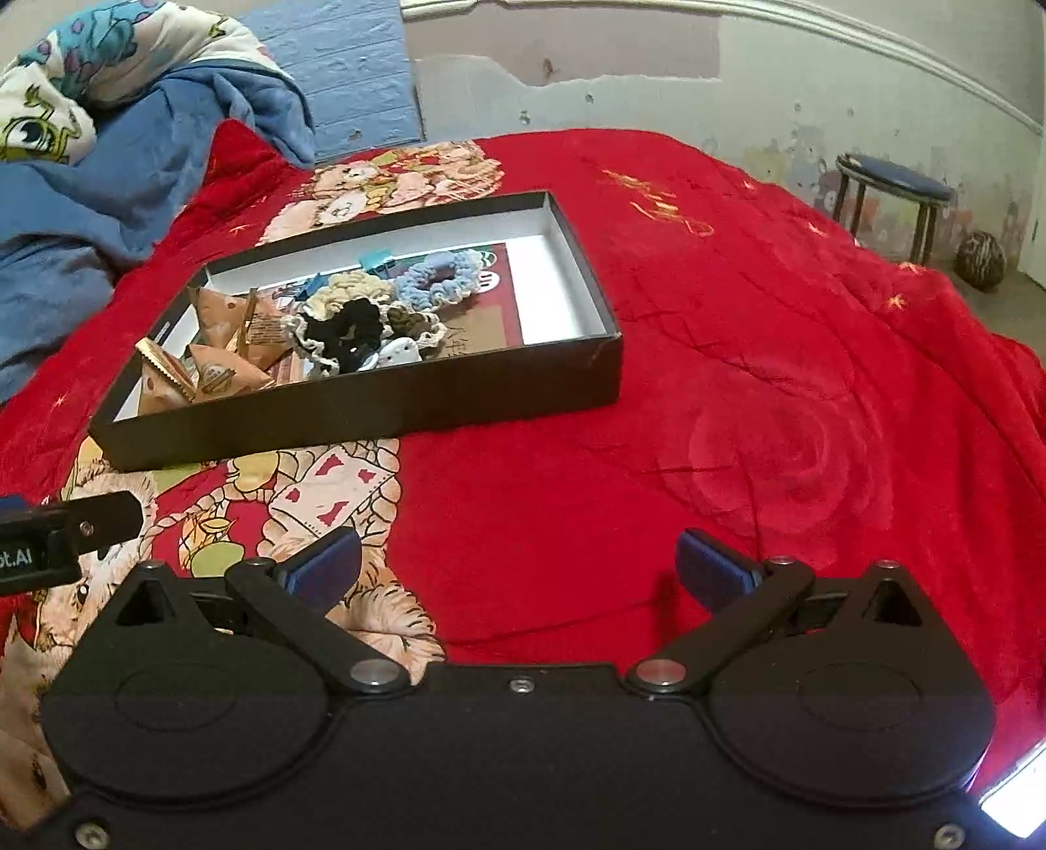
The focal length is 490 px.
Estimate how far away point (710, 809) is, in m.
0.033
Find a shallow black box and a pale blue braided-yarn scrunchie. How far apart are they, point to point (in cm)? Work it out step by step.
Shallow black box: at (572, 373), depth ≈ 21.9 cm
Pale blue braided-yarn scrunchie: at (448, 276), depth ≈ 31.9 cm
Difference across the image ≈ 10.3 cm
Depth difference = 31.9 - 21.9 = 10.0 cm
Total distance = sqrt(difference across the image^2 + depth difference^2) = sqrt(10.3^2 + 10.0^2) = 14.4 cm
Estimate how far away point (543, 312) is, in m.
0.296
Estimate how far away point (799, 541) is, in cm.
16.5
